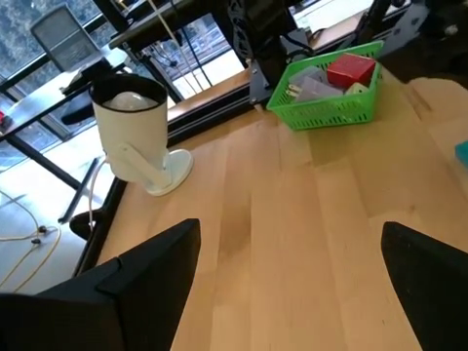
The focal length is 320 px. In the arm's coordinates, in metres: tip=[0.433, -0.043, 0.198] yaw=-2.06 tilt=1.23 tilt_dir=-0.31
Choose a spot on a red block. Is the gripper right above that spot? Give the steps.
Red block: at (351, 69)
Spot straight below the gripper: below the image
Gap right in the image: about 0.060 m
Gap up in the image: about 0.342 m
Image right, in the arm's axes = (cos(yaw), sin(yaw)) = (cos(-2.06), sin(-2.06)) = (-0.470, -0.883)
Image up, in the arm's axes = (-sin(yaw), cos(yaw)) = (0.883, -0.470)
Move = gap right * image right + gap up * image up = 0.060 * (-0.470, -0.883) + 0.342 * (0.883, -0.470) = (0.274, -0.214) m
Target = tip + move = (0.433, -0.043) + (0.274, -0.214) = (0.707, -0.257) m
Length of the move = sqrt(0.274^2 + (-0.214)^2) = 0.348 m
Lined up (within 0.02 m)? 0.348 >= 0.02, so no
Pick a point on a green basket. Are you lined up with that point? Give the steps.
Green basket: at (349, 108)
Spot straight below the gripper: below the image
Gap right in the image: about 0.040 m
Gap up in the image: about 0.297 m
Image right, in the arm's axes = (cos(yaw), sin(yaw)) = (cos(-2.06), sin(-2.06)) = (-0.470, -0.883)
Image up, in the arm's axes = (-sin(yaw), cos(yaw)) = (0.883, -0.470)
Move = gap right * image right + gap up * image up = 0.040 * (-0.470, -0.883) + 0.297 * (0.883, -0.470) = (0.243, -0.175) m
Target = tip + move = (0.433, -0.043) + (0.243, -0.175) = (0.676, -0.218) m
Length of the move = sqrt(0.243^2 + (-0.175)^2) = 0.299 m
Lined up (within 0.02 m)? 0.299 >= 0.02, so no
